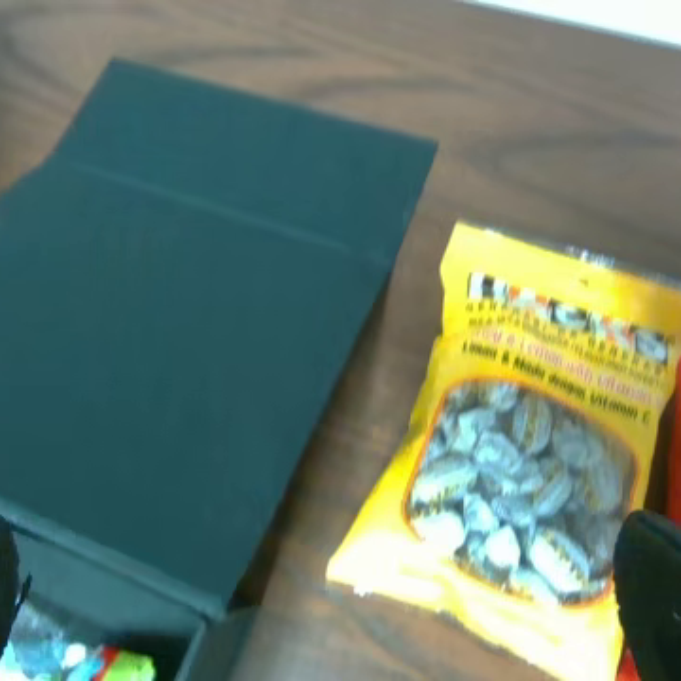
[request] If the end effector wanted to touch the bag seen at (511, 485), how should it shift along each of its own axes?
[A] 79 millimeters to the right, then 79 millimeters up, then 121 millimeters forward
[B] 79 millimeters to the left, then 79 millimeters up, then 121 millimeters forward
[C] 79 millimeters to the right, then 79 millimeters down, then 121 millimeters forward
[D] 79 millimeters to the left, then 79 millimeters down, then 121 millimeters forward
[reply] [C]
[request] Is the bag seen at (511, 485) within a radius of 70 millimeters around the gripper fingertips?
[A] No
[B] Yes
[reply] [A]
